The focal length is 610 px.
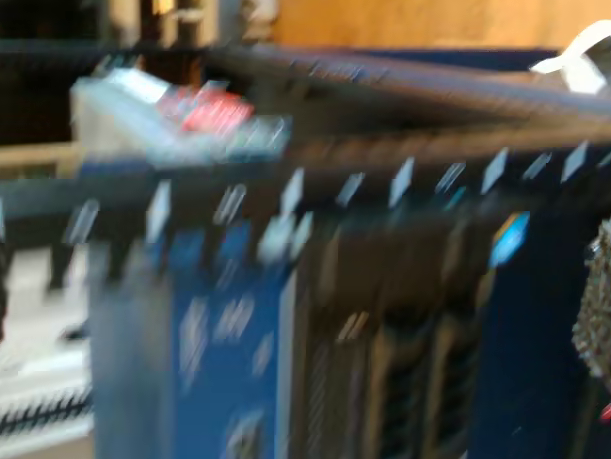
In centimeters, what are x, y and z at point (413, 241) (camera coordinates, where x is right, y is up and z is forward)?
(3.7, -0.4, 20.8)

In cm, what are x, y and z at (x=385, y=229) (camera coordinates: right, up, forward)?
(2.6, 0.0, 20.0)

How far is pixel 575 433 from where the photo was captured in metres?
0.320

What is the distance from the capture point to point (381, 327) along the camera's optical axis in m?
0.213

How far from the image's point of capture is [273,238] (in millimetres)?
185

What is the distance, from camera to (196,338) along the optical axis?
194 mm

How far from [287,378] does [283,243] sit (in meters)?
0.051

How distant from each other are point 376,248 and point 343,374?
0.048 meters

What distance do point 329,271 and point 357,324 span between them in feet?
0.081

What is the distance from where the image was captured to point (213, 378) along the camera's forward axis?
7.95 inches

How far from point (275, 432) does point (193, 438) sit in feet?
0.093

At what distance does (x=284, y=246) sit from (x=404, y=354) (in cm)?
6.6

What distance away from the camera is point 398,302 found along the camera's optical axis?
0.214 m

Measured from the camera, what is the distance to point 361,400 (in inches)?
8.73

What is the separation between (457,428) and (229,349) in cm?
10.8

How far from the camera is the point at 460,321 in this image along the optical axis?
0.232m

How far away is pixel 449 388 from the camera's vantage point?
239 mm

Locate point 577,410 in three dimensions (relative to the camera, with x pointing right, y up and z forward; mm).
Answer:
(140, -93, 314)
